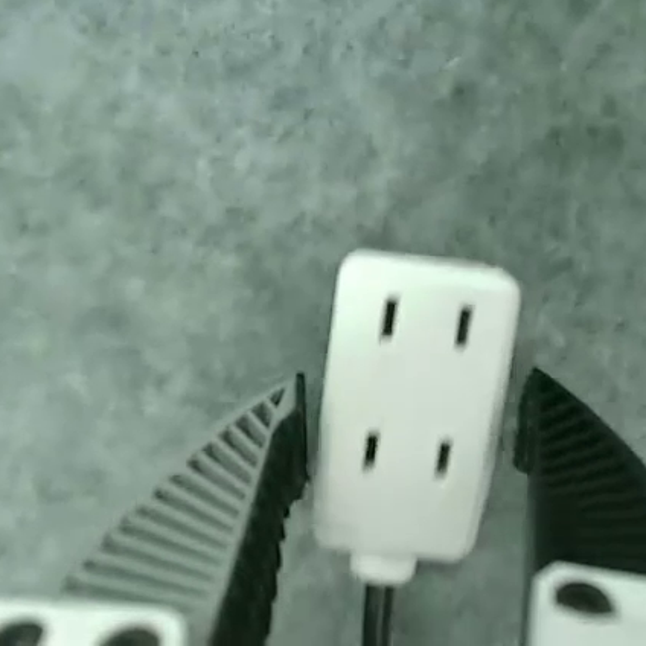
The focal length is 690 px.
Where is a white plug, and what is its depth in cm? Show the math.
Position in the image: (422, 326)
Endpoints: (322, 411), (497, 432)
Size in the image = sqrt((497 - 322)^2 + (432 - 411)^2) = 176 px
Real size ≈ 2.9 cm
Distance from the camera = focal length * real size / size in the image = 690 * 2.9 / 176 = 11.4 cm
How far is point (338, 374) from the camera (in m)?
0.111
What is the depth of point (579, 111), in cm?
13.2
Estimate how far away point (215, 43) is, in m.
0.116
